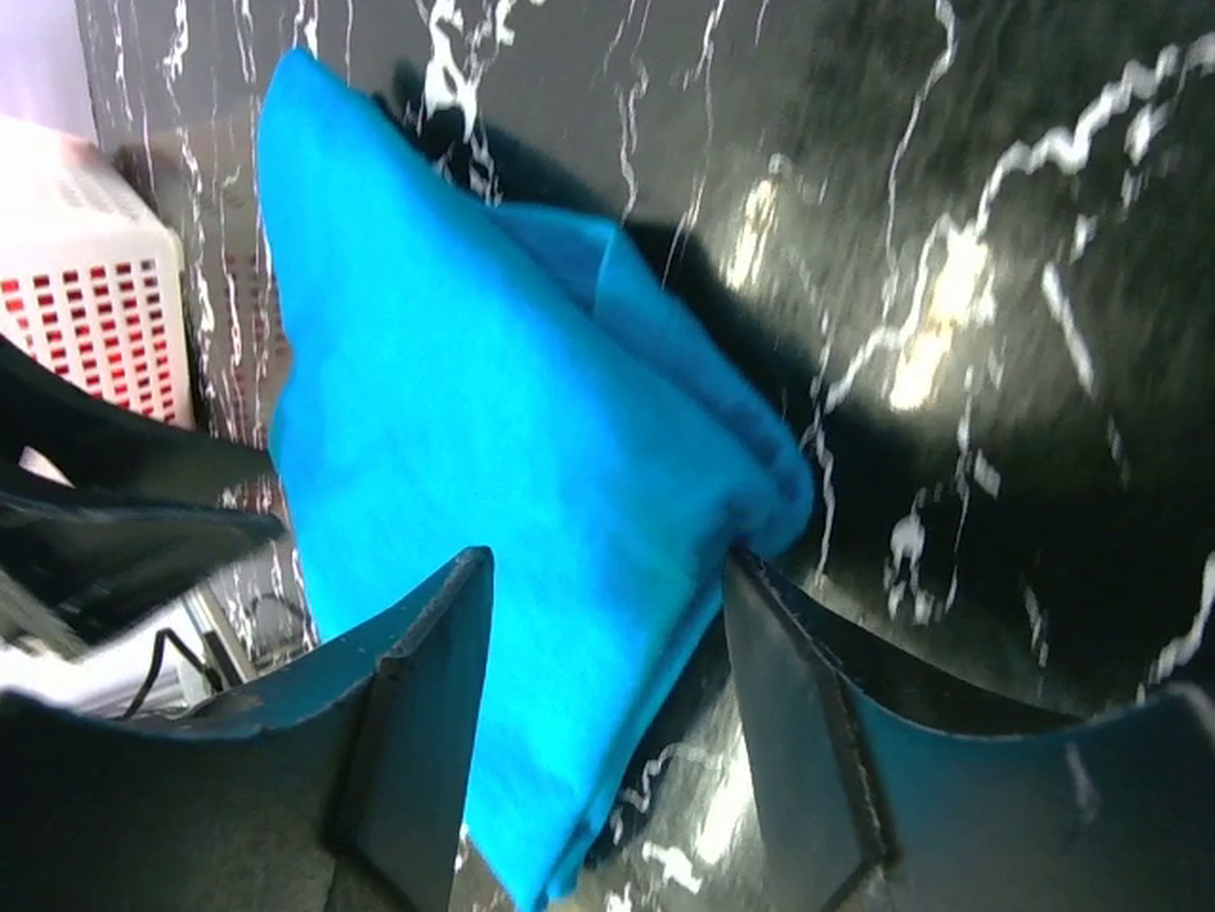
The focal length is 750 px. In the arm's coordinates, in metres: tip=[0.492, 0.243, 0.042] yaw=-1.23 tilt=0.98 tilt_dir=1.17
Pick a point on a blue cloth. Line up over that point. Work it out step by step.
Blue cloth: pixel (500, 388)
Spot straight below the gripper: (613, 558)
Error right in the image ≈ -0.034 m
Error up in the image ≈ 0.031 m
Image right, in the arm's axes = (cos(yaw), sin(yaw)) = (cos(-1.23), sin(-1.23)) = (0.334, -0.942)
Image up, in the arm's axes = (-sin(yaw), cos(yaw)) = (0.942, 0.334)
Move = error right × image right + error up × image up = -0.034 × (0.334, -0.942) + 0.031 × (0.942, 0.334) = (0.018, 0.042) m
Goal = tip + move = (0.492, 0.243) + (0.018, 0.042) = (0.510, 0.285) m
Distance to move = √(0.018² + 0.042²) = 0.046 m
Lined up before the move (within 0.02 m)? 0.046 ≥ 0.02, so no
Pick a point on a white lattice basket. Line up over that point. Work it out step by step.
White lattice basket: pixel (90, 265)
Spot straight below the gripper: (613, 558)
Error right in the image ≈ -0.407 m
Error up in the image ≈ 0.056 m
Image right, in the arm's axes = (cos(yaw), sin(yaw)) = (cos(-1.23), sin(-1.23)) = (0.334, -0.942)
Image up, in the arm's axes = (-sin(yaw), cos(yaw)) = (0.942, 0.334)
Move = error right × image right + error up × image up = -0.407 × (0.334, -0.942) + 0.056 × (0.942, 0.334) = (-0.083, 0.402) m
Goal = tip + move = (0.492, 0.243) + (-0.083, 0.402) = (0.409, 0.645) m
Distance to move = √((-0.083)² + 0.402²) = 0.410 m
Lined up before the move (within 0.02 m)? 0.410 ≥ 0.02, so no
